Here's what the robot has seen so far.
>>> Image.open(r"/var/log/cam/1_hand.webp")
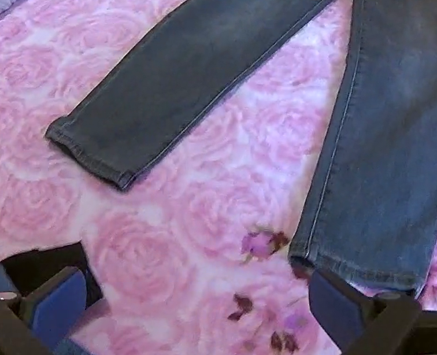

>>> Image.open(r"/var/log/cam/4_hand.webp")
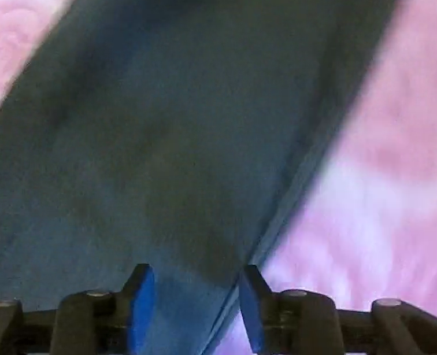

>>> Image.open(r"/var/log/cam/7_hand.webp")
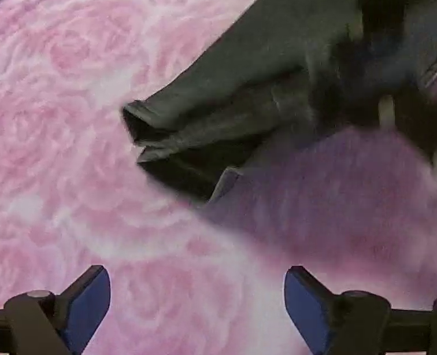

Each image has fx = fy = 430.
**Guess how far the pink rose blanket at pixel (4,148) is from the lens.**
approx. 34.2 cm

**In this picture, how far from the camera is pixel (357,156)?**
approx. 26.3 cm

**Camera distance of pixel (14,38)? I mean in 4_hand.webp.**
approx. 27.9 cm

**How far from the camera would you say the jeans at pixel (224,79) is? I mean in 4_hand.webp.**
approx. 20.7 cm

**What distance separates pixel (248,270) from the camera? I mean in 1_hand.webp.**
approx. 44.1 cm

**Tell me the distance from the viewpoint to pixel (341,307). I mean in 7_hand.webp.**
approx. 10.4 cm

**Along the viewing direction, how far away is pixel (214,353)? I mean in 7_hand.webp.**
approx. 22.6 cm

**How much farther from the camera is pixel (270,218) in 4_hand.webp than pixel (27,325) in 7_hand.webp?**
10.8 cm

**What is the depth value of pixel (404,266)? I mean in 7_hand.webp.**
approx. 22.6 cm

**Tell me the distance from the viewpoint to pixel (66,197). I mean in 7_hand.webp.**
approx. 30.2 cm

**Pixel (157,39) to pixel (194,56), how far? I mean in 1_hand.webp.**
approx. 7.4 cm

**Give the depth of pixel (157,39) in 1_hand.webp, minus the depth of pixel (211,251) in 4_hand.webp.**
46.0 cm

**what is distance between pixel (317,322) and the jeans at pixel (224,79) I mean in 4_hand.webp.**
approx. 14.2 cm

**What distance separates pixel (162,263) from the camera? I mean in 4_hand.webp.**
approx. 19.5 cm

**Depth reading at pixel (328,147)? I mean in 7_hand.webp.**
approx. 27.0 cm

